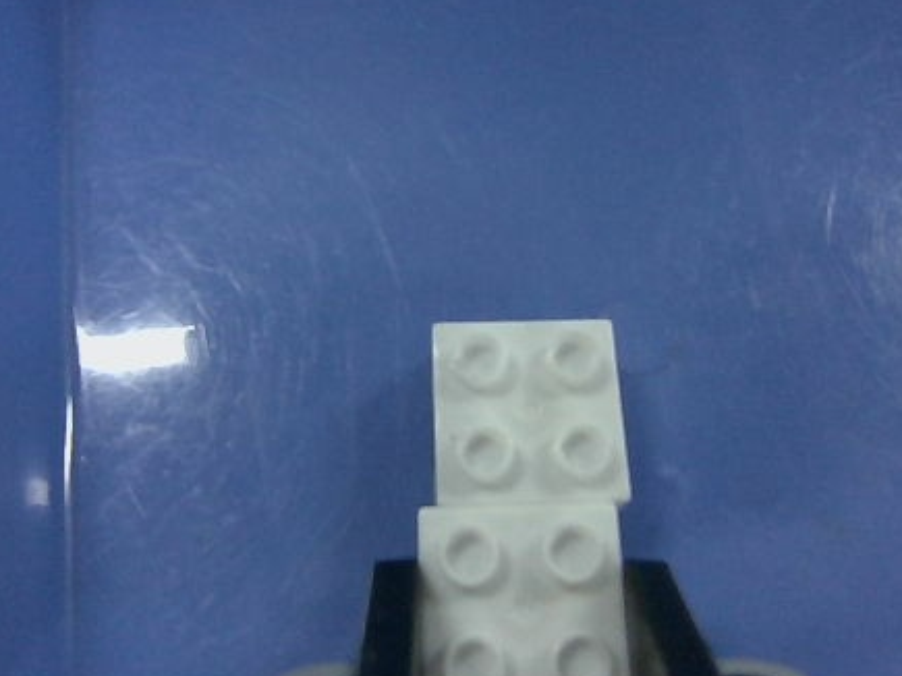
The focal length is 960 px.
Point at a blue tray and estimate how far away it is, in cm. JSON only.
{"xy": [276, 75], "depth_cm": 21.2}
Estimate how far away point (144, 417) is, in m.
0.180
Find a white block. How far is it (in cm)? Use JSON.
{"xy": [525, 409], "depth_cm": 16.2}
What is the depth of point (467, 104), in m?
0.210
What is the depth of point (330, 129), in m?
0.207
